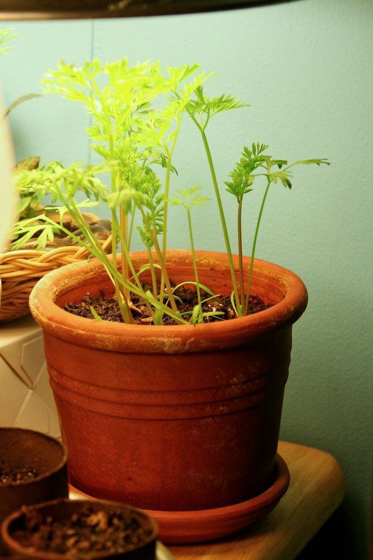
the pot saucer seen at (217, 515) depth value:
0.678 meters.
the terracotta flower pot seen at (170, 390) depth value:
0.651 meters.
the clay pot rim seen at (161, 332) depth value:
0.635 meters.
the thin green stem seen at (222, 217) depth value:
0.693 meters.
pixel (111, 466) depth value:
0.678 meters.
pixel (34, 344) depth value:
0.812 meters.
